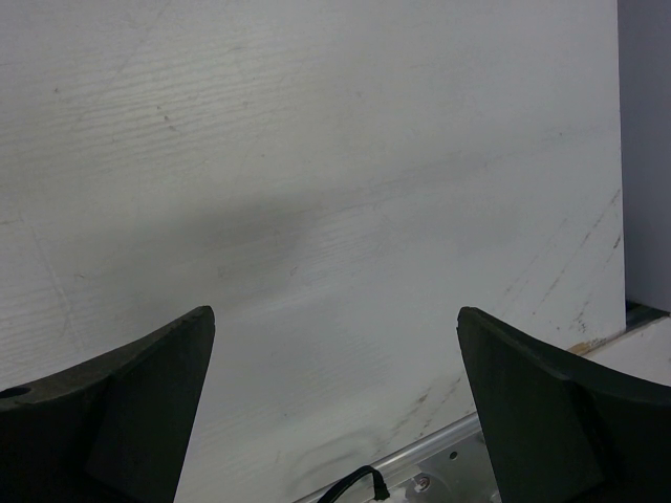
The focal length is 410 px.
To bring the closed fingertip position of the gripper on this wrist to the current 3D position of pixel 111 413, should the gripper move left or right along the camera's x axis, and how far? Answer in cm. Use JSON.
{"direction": "left", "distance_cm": 4.5}

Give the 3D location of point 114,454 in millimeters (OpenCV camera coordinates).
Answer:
(-46, 40, 83)

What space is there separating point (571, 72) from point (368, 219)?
0.576 feet

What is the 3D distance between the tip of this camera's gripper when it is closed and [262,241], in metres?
0.09

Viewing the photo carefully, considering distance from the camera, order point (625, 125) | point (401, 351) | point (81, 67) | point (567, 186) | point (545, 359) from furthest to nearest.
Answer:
point (625, 125) → point (567, 186) → point (401, 351) → point (81, 67) → point (545, 359)

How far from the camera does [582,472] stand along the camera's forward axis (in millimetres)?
74

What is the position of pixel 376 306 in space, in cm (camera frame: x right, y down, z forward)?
(2.0, 3.0, 25.3)

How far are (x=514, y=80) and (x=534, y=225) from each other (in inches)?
3.83

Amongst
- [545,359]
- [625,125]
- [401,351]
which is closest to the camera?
[545,359]

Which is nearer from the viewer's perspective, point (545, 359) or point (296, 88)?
point (545, 359)

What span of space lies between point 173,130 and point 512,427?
0.18 metres

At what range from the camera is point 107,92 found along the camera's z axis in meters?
0.18

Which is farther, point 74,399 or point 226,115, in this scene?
point 226,115

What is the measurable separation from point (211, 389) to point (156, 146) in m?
0.13

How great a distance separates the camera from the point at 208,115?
19.9cm

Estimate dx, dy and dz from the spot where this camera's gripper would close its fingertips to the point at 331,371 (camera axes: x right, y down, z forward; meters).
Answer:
(-0.006, 0.051, 0.101)

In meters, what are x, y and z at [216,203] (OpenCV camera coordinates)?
(-0.064, -0.027, 0.208)

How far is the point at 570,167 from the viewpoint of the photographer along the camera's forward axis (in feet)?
0.95

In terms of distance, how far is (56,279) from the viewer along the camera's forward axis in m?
0.19

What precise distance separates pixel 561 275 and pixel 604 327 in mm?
73

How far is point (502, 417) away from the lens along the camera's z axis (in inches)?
4.34

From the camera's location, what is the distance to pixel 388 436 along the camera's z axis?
0.899 feet

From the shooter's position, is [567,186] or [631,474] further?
[567,186]

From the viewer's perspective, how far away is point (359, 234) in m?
0.24

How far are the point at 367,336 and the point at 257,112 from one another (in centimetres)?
14.3

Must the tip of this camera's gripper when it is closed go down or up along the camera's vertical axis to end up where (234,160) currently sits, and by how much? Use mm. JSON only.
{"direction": "up", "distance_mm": 67}

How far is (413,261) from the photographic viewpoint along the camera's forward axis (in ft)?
0.84
